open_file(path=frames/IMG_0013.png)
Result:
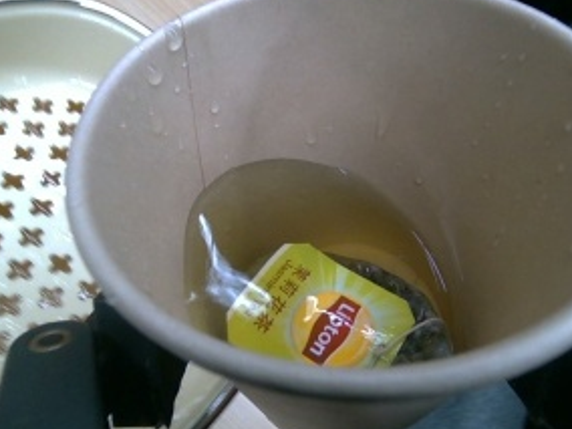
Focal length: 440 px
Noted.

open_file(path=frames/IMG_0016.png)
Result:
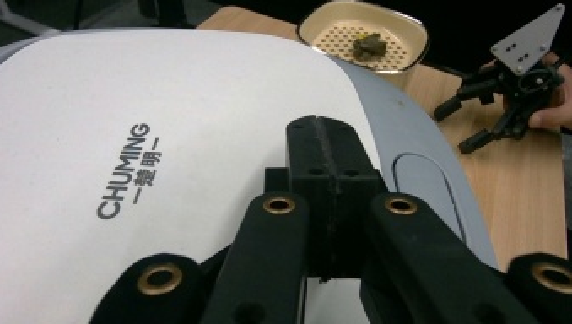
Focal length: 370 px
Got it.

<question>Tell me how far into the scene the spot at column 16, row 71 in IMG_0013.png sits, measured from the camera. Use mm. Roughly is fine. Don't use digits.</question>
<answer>One hundred fifty-five millimetres.</answer>
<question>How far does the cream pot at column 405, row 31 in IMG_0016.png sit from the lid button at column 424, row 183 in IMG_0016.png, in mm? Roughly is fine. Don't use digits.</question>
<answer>Three hundred eighty-one millimetres.</answer>
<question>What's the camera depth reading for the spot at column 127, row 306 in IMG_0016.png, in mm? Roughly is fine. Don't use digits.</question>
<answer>Fifty-four millimetres.</answer>
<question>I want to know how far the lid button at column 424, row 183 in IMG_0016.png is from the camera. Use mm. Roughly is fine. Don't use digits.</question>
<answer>One hundred twenty-three millimetres.</answer>
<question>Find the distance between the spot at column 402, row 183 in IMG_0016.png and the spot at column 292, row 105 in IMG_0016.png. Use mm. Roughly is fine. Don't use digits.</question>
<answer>Fifty millimetres.</answer>
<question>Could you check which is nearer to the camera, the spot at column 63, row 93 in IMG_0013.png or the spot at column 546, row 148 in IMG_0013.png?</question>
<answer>The spot at column 546, row 148 in IMG_0013.png.</answer>
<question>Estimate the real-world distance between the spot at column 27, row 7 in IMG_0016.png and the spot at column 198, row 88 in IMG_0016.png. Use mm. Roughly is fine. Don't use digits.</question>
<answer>Two thousand two hundred fifty-nine millimetres.</answer>
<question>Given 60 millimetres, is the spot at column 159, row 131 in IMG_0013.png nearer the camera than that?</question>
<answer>No.</answer>
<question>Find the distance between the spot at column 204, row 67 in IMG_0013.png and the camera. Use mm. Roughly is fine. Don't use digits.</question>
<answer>Ninety millimetres.</answer>
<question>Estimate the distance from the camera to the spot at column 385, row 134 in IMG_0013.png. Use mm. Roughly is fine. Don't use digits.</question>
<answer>One hundred fifteen millimetres.</answer>
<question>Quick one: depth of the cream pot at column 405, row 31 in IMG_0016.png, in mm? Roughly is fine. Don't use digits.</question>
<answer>Four hundred forty-nine millimetres.</answer>
